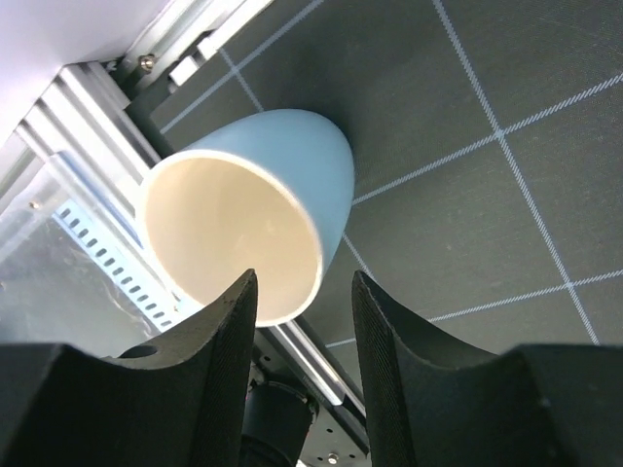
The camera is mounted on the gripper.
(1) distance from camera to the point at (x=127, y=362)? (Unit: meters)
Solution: 0.067 meters.
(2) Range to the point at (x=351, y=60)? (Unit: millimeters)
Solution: Roughly 202 millimeters from the viewpoint.
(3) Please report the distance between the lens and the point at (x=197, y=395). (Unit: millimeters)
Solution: It's roughly 62 millimeters from the lens.
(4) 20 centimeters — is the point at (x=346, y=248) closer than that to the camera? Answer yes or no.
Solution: No
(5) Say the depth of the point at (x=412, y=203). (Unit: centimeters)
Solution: Maybe 23.1 centimeters.
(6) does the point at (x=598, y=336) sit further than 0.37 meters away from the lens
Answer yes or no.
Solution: No
